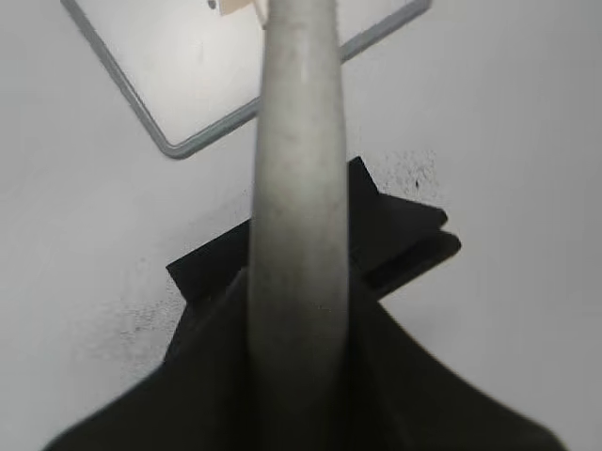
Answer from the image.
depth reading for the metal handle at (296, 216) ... 9 cm
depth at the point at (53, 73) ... 30 cm
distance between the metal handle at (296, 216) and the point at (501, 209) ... 29 cm
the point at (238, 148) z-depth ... 32 cm
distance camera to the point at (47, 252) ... 31 cm
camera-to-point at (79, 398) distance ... 33 cm
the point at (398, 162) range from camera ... 33 cm
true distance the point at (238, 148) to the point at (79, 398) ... 21 cm
